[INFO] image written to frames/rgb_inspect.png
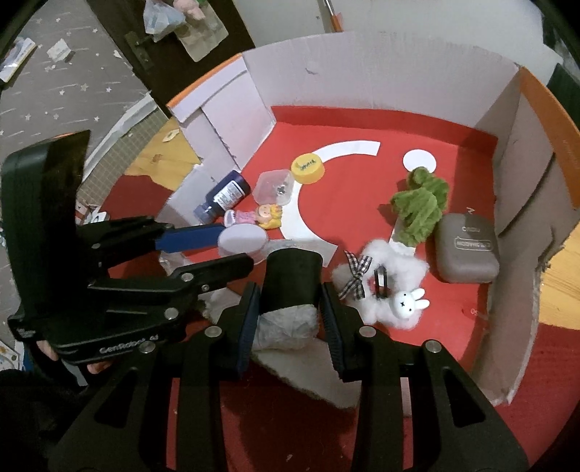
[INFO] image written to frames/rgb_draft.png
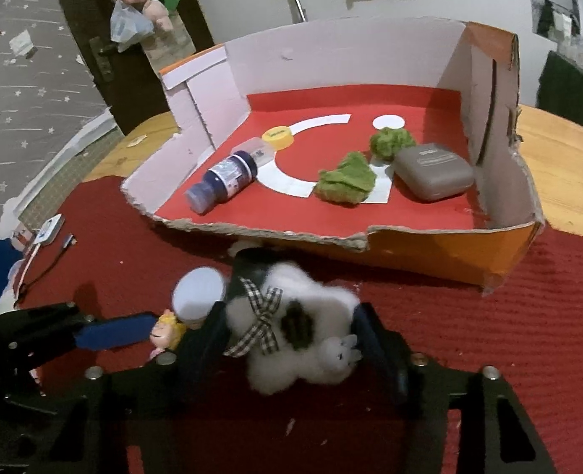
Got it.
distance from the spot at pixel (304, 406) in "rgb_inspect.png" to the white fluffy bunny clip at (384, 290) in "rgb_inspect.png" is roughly 9.2 centimeters
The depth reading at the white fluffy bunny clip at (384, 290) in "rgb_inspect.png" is 12.0 centimeters.
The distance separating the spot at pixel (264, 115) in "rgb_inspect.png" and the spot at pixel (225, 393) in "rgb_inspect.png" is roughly 29.3 centimeters.
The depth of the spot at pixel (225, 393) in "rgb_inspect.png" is 13.3 centimeters.
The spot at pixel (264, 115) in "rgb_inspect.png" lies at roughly 25.3 centimeters from the camera.
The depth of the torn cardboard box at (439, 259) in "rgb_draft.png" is 9.7 centimeters.
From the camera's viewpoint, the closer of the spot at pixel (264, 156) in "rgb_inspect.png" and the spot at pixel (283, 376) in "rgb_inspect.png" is the spot at pixel (283, 376) in "rgb_inspect.png".
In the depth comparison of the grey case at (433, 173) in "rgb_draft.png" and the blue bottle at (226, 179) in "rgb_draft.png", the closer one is the grey case.
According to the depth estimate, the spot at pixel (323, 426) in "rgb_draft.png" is 9.2 centimeters from the camera.
